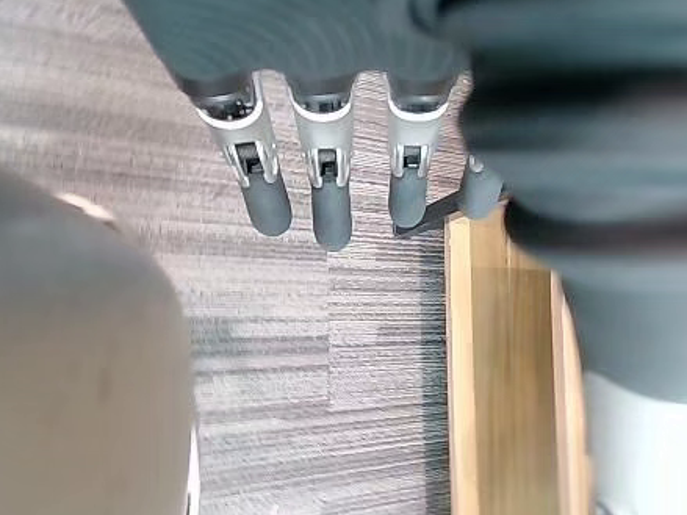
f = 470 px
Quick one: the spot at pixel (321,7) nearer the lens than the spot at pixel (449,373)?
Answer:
Yes.
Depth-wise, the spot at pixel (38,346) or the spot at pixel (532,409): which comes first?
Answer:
The spot at pixel (38,346).
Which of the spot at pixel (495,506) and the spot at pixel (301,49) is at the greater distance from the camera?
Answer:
The spot at pixel (495,506).
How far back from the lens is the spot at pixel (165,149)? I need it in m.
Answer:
Approx. 0.543 meters.
